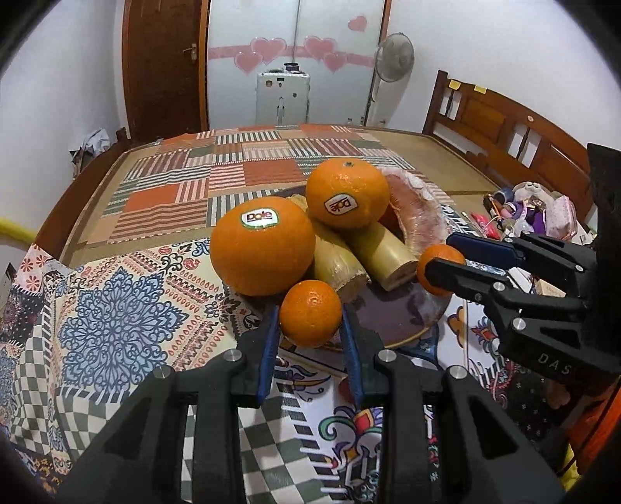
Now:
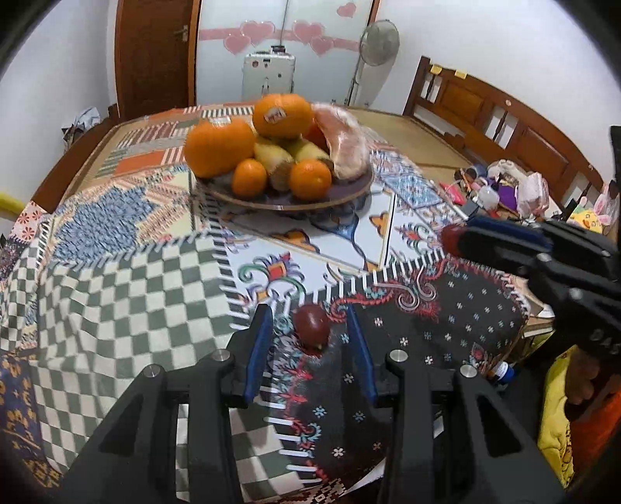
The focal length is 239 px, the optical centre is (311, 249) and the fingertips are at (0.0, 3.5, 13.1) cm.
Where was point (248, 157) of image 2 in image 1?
[308, 271]
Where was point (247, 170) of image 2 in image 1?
[311, 305]
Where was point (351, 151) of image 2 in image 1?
[429, 237]
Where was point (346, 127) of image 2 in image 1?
[422, 201]
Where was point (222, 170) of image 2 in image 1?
[271, 291]
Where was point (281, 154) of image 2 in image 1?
[350, 266]
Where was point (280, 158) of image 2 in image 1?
[349, 272]
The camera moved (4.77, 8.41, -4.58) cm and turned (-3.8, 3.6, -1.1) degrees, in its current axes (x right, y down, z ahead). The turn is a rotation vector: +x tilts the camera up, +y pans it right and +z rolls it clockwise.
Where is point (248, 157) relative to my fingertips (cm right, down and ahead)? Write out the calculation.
In image 1: (308, 271)
Lens distortion: too large to triangulate
Depth ≈ 20.1 cm
Right of the camera ≈ -5.7 cm
Down from the camera ≈ -8.4 cm
Offset = (right, down, depth) − fingertips = (-5.7, -8.4, 20.1) − (0.0, 3.5, 13.1) = (-5.7, -11.9, 7.0) cm
If I closed now, would that point be between the fingertips? no
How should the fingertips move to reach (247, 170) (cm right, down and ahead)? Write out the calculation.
In image 1: (311, 305)
Lens distortion: small
Corrected for the turn = (311, 305) rotated by (3.8, -3.6, 1.1) degrees = (295, 288)
Disparity in y = 288 − 170 = 118 px
Pixels from centre = 288 − 249 = 39 px
Depth = (focal length × move down − pixels from centre × move ahead) / disparity = (239 × 8.41 − 39 × (-4.58)) / 118 = (2009.99 − (-178.62)) / 118 = 2188.61 / 118 = 18.5 cm
Right of the camera ≈ -5.3 cm
Down from the camera ≈ -6.6 cm
Offset = (right, down, depth) − fingertips = (-5.3, -6.6, 18.5) − (0.0, 3.5, 13.1) = (-5.3, -10.1, 5.4) cm
If I closed now, would that point be between the fingertips? no
